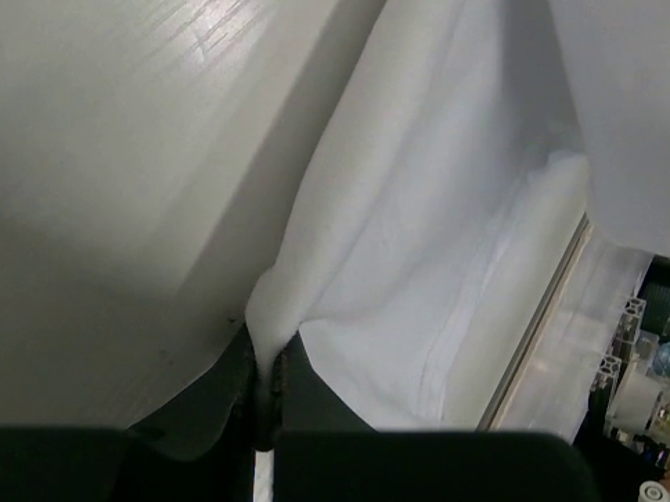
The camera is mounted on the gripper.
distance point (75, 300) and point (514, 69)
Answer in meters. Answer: Estimated: 0.197 m.
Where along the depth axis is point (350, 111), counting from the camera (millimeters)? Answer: I'd estimate 158 mm.
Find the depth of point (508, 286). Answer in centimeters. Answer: Looks like 34.9 cm.
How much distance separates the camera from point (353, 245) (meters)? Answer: It's 0.175 m away.
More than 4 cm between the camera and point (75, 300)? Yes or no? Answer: yes
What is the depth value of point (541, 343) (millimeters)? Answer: It's roughly 463 mm from the lens.
